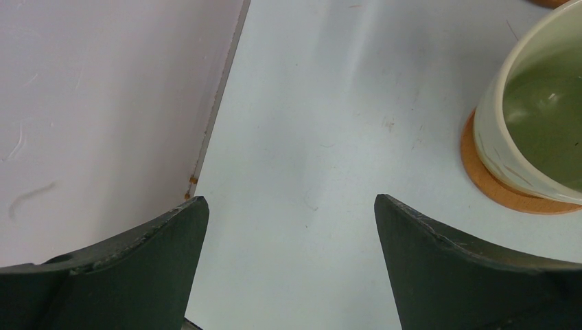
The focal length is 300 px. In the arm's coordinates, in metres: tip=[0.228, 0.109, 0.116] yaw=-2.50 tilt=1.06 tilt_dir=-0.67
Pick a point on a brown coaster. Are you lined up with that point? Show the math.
Brown coaster: at (512, 199)
Spot straight below the gripper: (343, 204)
Offset right in the image ~ 0.115 m
Offset up in the image ~ 0.002 m
Image right, in the arm's axes = (cos(yaw), sin(yaw)) = (cos(-2.50), sin(-2.50)) = (-0.801, -0.598)
Image up, in the arm's axes = (-sin(yaw), cos(yaw)) = (0.598, -0.801)
Move = offset right * image right + offset up * image up = 0.115 * (-0.801, -0.598) + 0.002 * (0.598, -0.801) = (-0.091, -0.070) m
Goal = tip + move = (0.228, 0.109) + (-0.091, -0.070) = (0.137, 0.039) m
Length of the move = sqrt((-0.091)**2 + (-0.070)**2) = 0.115 m
Lined up (within 0.02 m)? 0.115 >= 0.02, so no
